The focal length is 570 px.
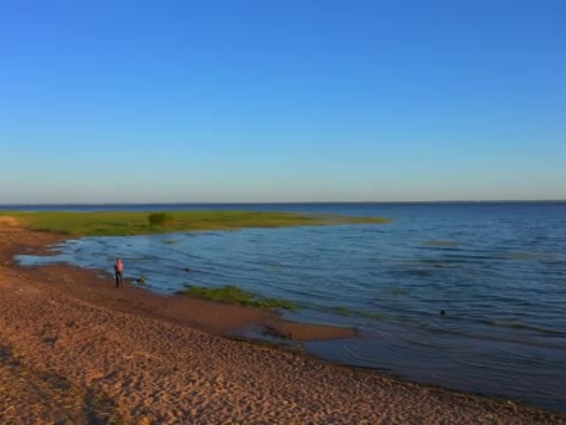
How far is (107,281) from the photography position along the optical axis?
30.8 metres

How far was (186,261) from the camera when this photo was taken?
132ft

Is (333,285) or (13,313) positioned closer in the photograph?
(13,313)

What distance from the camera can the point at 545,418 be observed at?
1102 cm

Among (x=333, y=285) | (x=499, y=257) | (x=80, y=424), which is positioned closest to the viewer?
(x=80, y=424)

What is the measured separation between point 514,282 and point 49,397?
23.9 meters

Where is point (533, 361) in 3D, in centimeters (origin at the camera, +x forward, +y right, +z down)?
(1504, 675, 401)

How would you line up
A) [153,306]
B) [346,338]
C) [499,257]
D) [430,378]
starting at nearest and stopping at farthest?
[430,378] < [346,338] < [153,306] < [499,257]

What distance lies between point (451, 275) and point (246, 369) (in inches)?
800

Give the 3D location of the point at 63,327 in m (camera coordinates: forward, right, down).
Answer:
(17.57, -6.60, 3.47)

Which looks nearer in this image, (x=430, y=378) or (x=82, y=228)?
(x=430, y=378)

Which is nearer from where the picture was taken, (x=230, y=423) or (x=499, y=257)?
(x=230, y=423)

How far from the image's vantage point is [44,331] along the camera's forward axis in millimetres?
16887

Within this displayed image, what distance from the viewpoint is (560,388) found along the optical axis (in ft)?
42.2

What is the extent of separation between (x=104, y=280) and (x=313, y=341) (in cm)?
1726

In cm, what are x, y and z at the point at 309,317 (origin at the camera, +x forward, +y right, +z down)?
(2121, 100, 391)

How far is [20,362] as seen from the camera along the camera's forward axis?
1328cm

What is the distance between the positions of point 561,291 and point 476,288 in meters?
3.87

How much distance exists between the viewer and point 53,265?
124 feet

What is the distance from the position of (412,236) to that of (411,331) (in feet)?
151

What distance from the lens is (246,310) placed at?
22.6 meters

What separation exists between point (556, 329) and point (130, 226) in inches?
2637

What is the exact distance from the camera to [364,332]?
734 inches
